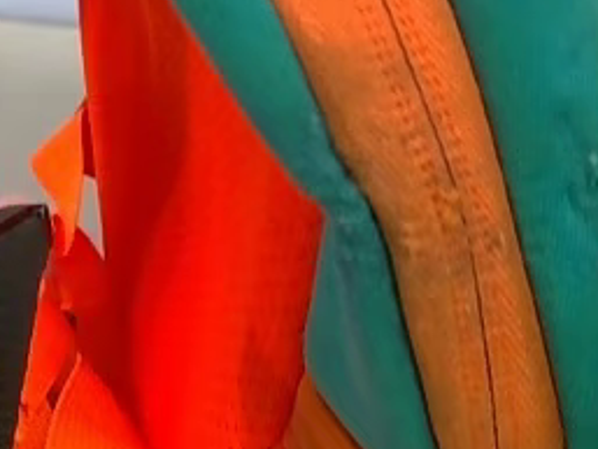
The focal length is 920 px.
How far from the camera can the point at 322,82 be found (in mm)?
78

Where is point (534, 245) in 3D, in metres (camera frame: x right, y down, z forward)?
(0.021, 0.002, 0.082)

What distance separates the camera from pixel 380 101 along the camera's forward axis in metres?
0.077

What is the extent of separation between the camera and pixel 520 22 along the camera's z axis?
0.253 ft

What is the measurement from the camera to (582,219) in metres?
0.082

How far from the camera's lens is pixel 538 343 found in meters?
0.086

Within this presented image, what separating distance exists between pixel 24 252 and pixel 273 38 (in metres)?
0.038

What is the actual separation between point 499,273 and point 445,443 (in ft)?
0.062

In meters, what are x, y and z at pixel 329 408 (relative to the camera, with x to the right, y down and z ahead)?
(0.003, 0.020, 0.104)

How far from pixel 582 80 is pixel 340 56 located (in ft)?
0.070

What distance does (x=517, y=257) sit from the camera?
3.24 inches

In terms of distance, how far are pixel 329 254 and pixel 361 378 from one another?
14 mm

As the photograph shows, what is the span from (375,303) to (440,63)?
23 millimetres

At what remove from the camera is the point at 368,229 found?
0.082m

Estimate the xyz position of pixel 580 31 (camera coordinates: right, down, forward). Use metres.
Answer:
(0.024, -0.017, 0.079)

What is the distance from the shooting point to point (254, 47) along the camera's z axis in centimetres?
7.8

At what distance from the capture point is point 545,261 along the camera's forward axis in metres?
0.083
